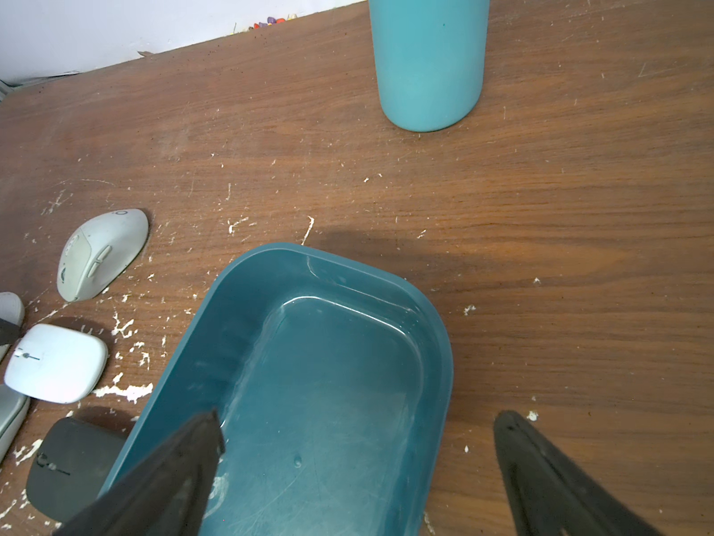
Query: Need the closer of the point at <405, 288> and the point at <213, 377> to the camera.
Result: point at <405, 288>
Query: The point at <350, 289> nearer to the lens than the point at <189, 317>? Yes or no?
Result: Yes
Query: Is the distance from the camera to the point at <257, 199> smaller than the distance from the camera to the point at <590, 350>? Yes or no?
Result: No
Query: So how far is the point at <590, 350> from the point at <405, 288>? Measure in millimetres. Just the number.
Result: 132
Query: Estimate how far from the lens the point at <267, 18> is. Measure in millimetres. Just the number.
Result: 445
